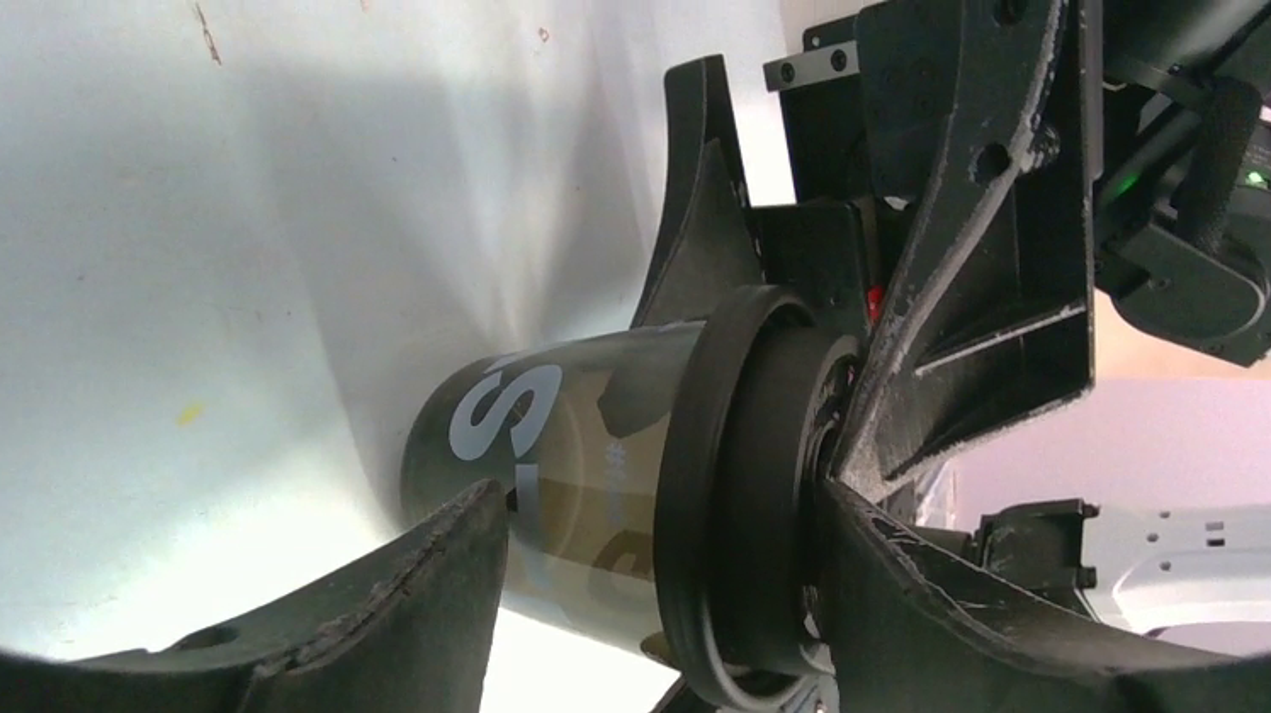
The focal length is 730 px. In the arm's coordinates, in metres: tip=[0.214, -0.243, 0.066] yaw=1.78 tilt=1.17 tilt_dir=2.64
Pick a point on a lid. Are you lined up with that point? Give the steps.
Lid: pixel (741, 493)
Spot straight below the gripper: (431, 464)
Error right in the image ≈ -0.018 m, after correcting for the viewing angle (in raw pixels, the point is right of the landing spot)
Error up in the image ≈ 0.007 m, after correcting for the viewing angle (in raw pixels, the point is below the landing spot)
Image right, in the arm's axes = (cos(yaw), sin(yaw)) = (cos(1.78), sin(1.78)) = (-0.208, 0.978)
Image up, in the arm's axes = (-sin(yaw), cos(yaw)) = (-0.978, -0.208)
Move = error right · image right + error up · image up = -0.018 · (-0.208, 0.978) + 0.007 · (-0.978, -0.208) = (-0.003, -0.019) m
Goal = tip + move = (0.214, -0.243) + (-0.003, -0.019) = (0.211, -0.262) m
Length of the move = √((-0.003)² + (-0.019)²) = 0.019 m
Lined up (within 0.02 m)? 0.019 < 0.02, so yes
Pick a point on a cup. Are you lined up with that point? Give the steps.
Cup: pixel (568, 476)
Spot straight below the gripper: (431, 464)
Error right in the image ≈ -0.022 m, after correcting for the viewing angle (in raw pixels, the point is right of the landing spot)
Error up in the image ≈ 0.008 m
Image right, in the arm's axes = (cos(yaw), sin(yaw)) = (cos(1.78), sin(1.78)) = (-0.208, 0.978)
Image up, in the arm's axes = (-sin(yaw), cos(yaw)) = (-0.978, -0.208)
Move = error right · image right + error up · image up = -0.022 · (-0.208, 0.978) + 0.008 · (-0.978, -0.208) = (-0.003, -0.023) m
Goal = tip + move = (0.214, -0.243) + (-0.003, -0.023) = (0.211, -0.266) m
Length of the move = √((-0.003)² + (-0.023)²) = 0.023 m
Lined up (within 0.02 m)? 0.023 ≥ 0.02, so no
